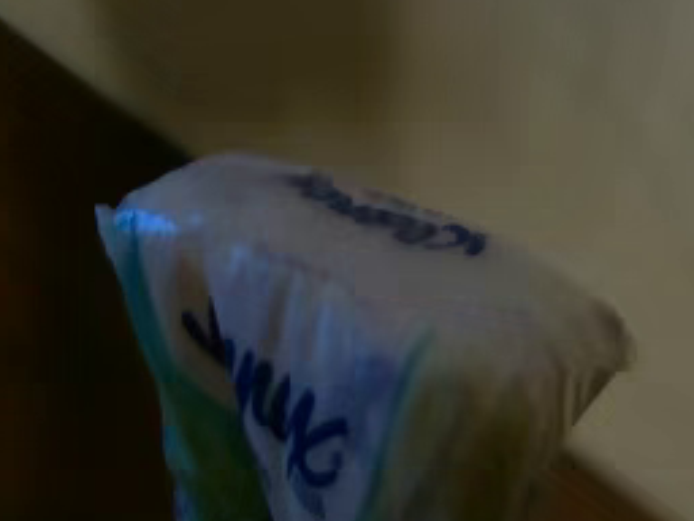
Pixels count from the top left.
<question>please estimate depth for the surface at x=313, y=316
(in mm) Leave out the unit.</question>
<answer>73</answer>
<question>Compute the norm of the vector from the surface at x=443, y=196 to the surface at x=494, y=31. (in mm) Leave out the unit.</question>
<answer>72</answer>
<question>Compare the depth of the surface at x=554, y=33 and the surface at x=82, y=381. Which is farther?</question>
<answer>surface at x=82, y=381</answer>
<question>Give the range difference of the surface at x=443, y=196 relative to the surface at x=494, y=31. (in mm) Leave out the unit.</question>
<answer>64</answer>
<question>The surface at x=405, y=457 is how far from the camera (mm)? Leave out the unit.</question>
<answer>67</answer>
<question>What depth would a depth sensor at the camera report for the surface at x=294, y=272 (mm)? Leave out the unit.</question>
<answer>77</answer>
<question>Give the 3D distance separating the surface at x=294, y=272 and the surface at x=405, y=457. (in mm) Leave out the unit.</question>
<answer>19</answer>
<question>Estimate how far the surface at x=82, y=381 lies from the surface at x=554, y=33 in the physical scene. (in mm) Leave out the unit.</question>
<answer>166</answer>
